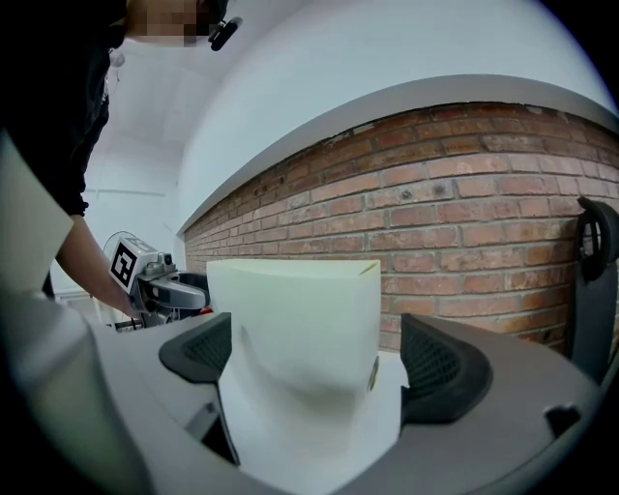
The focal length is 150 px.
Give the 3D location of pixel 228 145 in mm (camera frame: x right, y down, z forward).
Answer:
(-436, -533, 619)

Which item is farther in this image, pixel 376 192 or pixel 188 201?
pixel 188 201

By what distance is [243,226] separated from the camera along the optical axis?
79.4 centimetres

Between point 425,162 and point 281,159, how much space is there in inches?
19.18

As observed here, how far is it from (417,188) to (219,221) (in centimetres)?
122.4

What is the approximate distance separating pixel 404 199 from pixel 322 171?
287mm

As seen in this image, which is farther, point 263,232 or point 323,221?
point 263,232

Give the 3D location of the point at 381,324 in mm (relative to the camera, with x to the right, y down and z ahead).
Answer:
(208, 232, 377)

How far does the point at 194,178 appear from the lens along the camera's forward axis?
1058 mm

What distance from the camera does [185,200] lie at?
4.372 ft

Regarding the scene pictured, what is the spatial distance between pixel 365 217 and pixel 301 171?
313mm

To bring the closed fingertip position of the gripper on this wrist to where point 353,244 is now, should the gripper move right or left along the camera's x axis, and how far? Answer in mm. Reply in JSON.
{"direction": "right", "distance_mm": 133}

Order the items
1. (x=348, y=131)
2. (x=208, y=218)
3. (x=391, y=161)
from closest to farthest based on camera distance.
(x=391, y=161) < (x=348, y=131) < (x=208, y=218)

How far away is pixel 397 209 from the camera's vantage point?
0.350 m

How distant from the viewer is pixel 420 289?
0.319 meters

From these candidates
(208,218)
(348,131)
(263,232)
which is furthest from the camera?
(208,218)

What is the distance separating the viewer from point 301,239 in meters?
0.547

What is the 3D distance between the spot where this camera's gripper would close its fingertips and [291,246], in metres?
0.476

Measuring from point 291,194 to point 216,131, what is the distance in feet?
2.948

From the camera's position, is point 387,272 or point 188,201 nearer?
point 387,272

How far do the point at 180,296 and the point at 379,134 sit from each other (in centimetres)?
59.0

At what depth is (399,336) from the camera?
13.54 inches

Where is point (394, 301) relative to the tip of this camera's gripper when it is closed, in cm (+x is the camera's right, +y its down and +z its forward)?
(23.6, 9.9, 25.2)

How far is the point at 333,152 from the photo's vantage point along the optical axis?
449 mm

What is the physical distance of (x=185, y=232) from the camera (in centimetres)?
205.1

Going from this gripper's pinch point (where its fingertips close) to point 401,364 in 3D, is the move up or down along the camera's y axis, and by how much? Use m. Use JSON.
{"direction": "down", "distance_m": 0.275}

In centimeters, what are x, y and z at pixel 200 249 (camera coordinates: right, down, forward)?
(-123.1, 4.0, 139.6)
